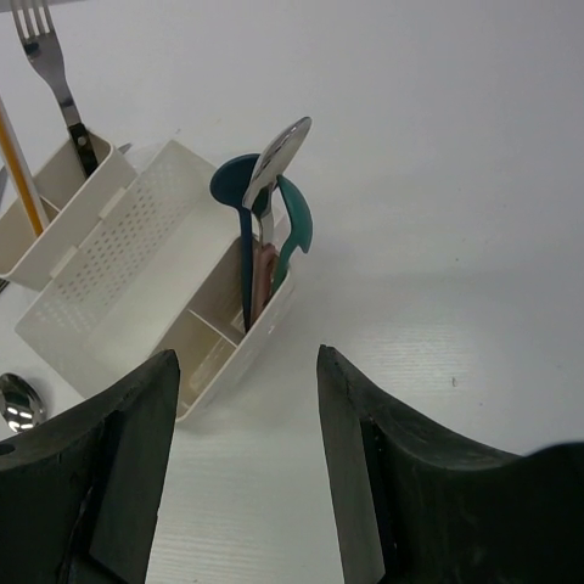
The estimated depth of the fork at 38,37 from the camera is 31 centimeters.
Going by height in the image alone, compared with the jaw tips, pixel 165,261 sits higher.
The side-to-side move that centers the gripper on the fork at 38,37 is 14 centimeters to the left.
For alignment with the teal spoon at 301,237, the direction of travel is right.
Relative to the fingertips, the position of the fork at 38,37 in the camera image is higher.
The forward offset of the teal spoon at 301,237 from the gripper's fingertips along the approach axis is 10 centimeters.
